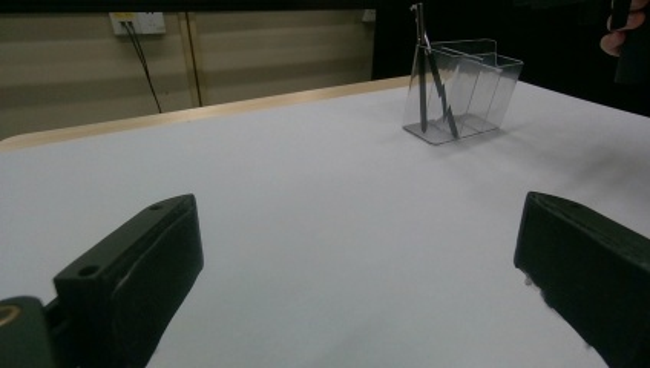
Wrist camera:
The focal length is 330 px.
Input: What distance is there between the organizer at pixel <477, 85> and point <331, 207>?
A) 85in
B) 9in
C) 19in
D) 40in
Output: B
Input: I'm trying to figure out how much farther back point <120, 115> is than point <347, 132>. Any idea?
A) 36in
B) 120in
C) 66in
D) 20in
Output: A
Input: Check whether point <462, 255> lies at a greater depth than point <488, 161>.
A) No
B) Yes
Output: A
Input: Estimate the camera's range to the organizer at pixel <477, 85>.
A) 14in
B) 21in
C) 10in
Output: A
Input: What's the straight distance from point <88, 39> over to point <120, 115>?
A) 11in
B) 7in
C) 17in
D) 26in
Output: A
